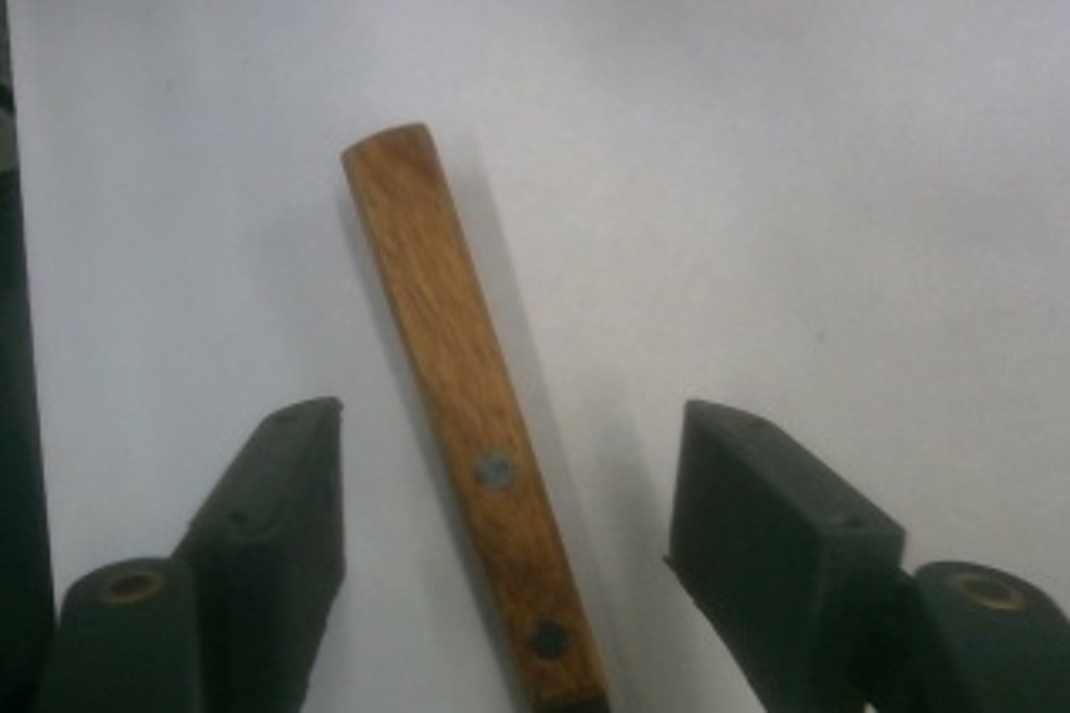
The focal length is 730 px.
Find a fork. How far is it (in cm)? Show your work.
Location: (472, 445)
Edge pixels: (452, 485), (532, 459)
Size in the image = sqrt((532 - 452)^2 + (485 - 459)^2) = 84 px
Physical size: about 1.3 cm
Distance = focal length * physical size / size in the image = 730 * 1.3 / 84 = 11.3 cm
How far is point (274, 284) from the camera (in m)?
0.142
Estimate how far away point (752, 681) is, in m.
0.080
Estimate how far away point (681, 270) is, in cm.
13.2
